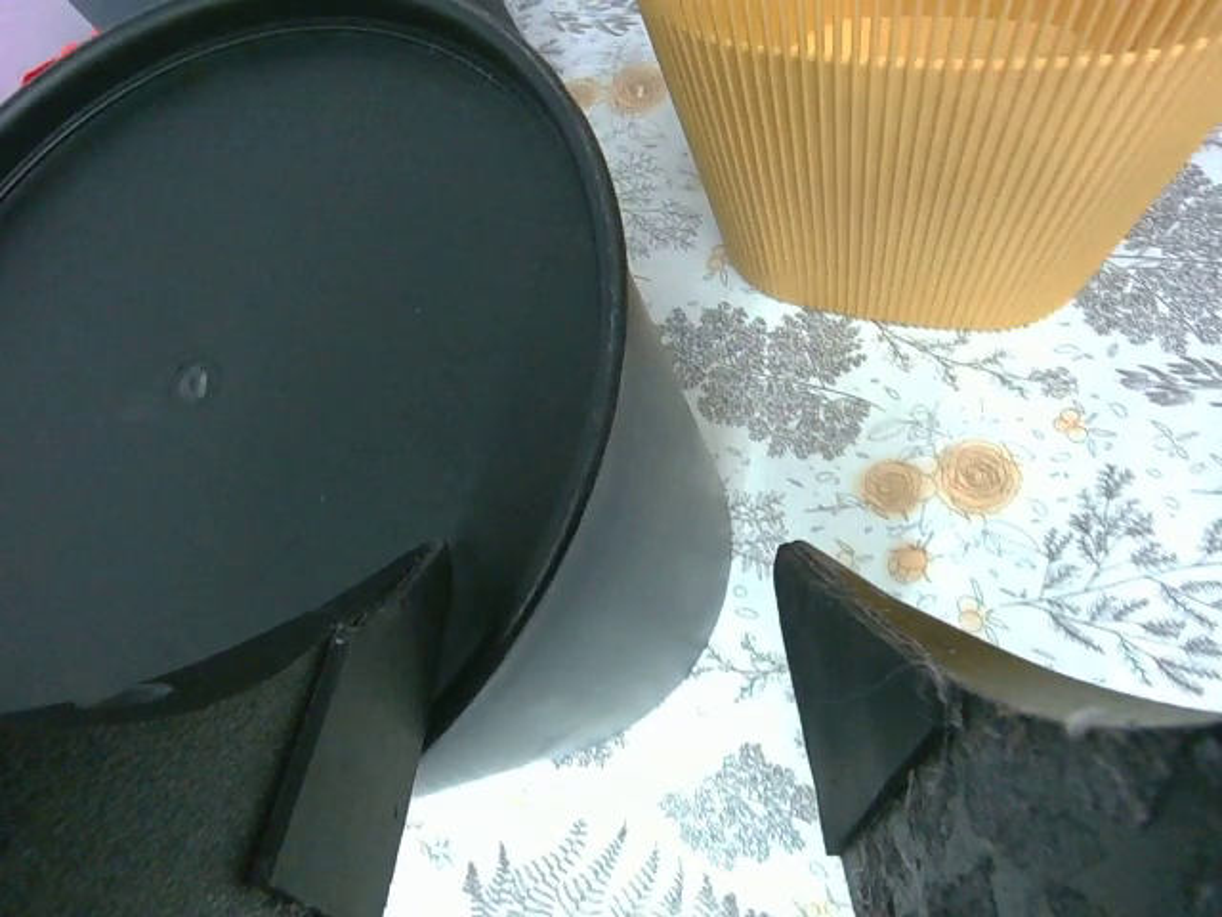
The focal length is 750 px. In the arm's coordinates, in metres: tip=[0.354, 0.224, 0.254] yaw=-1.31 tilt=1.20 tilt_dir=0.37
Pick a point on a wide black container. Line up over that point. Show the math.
Wide black container: pixel (358, 476)
Spot straight below the gripper: (748, 651)
Error right in the picture ≈ -0.060 m
Error up in the picture ≈ 0.022 m
Picture right, in the arm's axes = (cos(yaw), sin(yaw)) = (cos(-1.31), sin(-1.31)) = (0.258, -0.966)
Picture up, in the arm's axes = (-sin(yaw), cos(yaw)) = (0.966, 0.258)
Move = error right · picture right + error up · picture up = -0.060 · (0.258, -0.966) + 0.022 · (0.966, 0.258) = (0.006, 0.064) m
New position = tip + move = (0.354, 0.224) + (0.006, 0.064) = (0.360, 0.288) m
Length of the move = √(0.006² + 0.064²) = 0.064 m
Lined up before the move (within 0.02 m)? 0.064 ≥ 0.02, so no
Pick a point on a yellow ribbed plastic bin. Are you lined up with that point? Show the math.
Yellow ribbed plastic bin: pixel (936, 163)
Spot straight below the gripper: (748, 651)
Error right in the picture ≈ 0.089 m
Error up in the picture ≈ 0.152 m
Picture right, in the arm's axes = (cos(yaw), sin(yaw)) = (cos(-1.31), sin(-1.31)) = (0.258, -0.966)
Picture up, in the arm's axes = (-sin(yaw), cos(yaw)) = (0.966, 0.258)
Move = error right · picture right + error up · picture up = 0.089 · (0.258, -0.966) + 0.152 · (0.966, 0.258) = (0.170, -0.047) m
New position = tip + move = (0.354, 0.224) + (0.170, -0.047) = (0.524, 0.177) m
Length of the move = √(0.170² + (-0.047)²) = 0.176 m
Lined up (within 0.02 m)? 0.176 ≥ 0.02, so no
